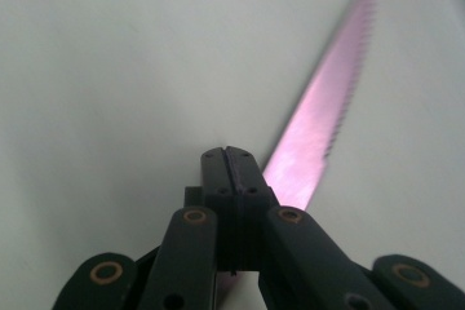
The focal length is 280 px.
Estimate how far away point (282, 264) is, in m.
0.06
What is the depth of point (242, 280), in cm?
9.1
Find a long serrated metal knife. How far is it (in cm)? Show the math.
Pixel: (319, 123)
Edges: (305, 91), (345, 110)
Size in pixels = sqrt((345 - 305)**2 + (110 - 91)**2) = 44 px
Physical size ~ 1.7 cm
Depth = focal length * physical size / size in pixels = 280 * 1.7 / 44 = 10.8 cm
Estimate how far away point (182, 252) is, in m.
0.06
